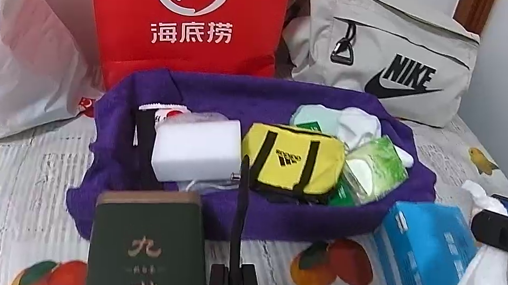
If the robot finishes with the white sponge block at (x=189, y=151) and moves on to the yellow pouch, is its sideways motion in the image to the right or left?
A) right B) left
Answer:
A
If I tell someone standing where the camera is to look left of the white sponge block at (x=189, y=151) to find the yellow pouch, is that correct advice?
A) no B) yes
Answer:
A
